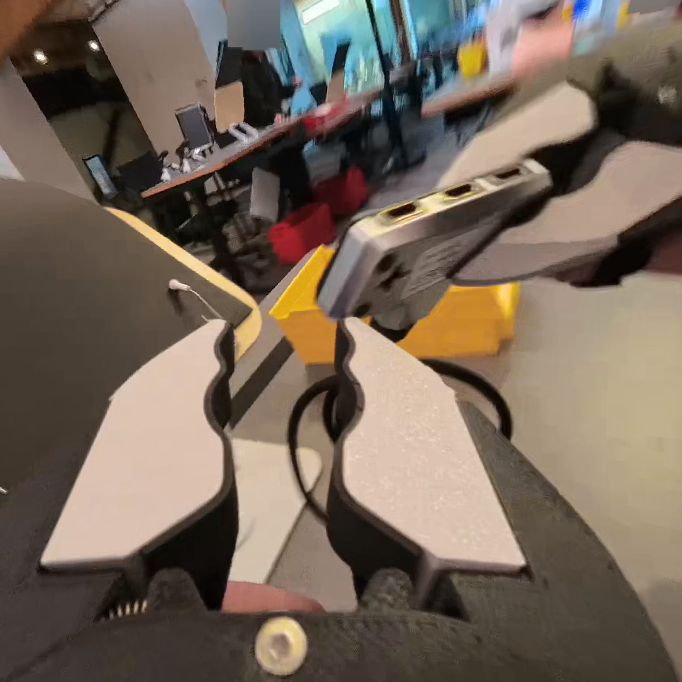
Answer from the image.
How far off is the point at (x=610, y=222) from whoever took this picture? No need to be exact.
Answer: It's roughly 7 in from the lens.
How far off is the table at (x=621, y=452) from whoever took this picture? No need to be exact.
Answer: It's roughly 15 in from the lens.
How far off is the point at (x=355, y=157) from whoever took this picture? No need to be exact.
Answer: It's roughly 165 in from the lens.
